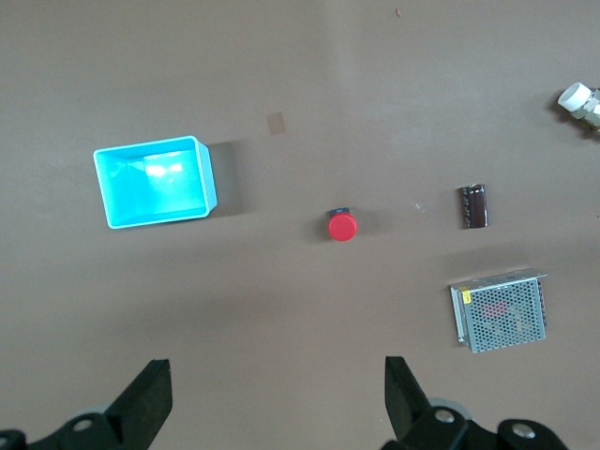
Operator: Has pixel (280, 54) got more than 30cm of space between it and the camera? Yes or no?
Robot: yes
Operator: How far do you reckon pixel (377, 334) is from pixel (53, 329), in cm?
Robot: 53.8cm
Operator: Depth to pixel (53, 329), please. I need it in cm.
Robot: 60.4cm
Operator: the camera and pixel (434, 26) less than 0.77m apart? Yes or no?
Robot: yes
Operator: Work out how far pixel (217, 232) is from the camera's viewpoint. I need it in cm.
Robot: 56.6cm
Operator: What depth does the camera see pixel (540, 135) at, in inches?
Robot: 20.6in
